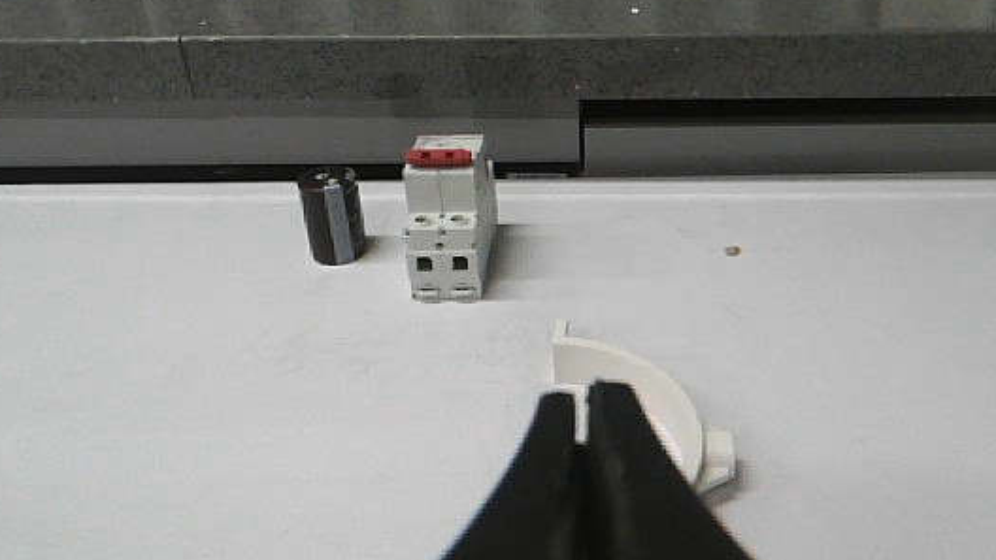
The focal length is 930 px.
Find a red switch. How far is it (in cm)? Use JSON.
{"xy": [449, 221], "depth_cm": 44.9}
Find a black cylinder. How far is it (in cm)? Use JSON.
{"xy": [332, 214], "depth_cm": 48.3}
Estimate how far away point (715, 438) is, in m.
0.362
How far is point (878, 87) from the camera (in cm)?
53.6
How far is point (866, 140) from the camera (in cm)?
57.0
